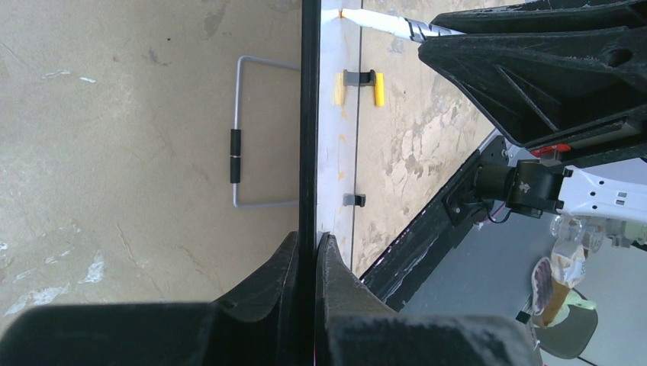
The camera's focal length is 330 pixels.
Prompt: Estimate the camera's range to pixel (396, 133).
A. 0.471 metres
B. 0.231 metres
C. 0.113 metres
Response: A

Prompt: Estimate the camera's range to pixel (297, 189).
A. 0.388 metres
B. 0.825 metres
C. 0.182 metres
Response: A

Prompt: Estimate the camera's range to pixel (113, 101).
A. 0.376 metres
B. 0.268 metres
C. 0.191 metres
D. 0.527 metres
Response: B

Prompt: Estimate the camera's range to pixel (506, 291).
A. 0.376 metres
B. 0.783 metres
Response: B

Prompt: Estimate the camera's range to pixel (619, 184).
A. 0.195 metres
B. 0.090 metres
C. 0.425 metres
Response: C

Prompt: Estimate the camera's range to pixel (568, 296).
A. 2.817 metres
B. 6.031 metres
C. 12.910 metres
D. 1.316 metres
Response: D

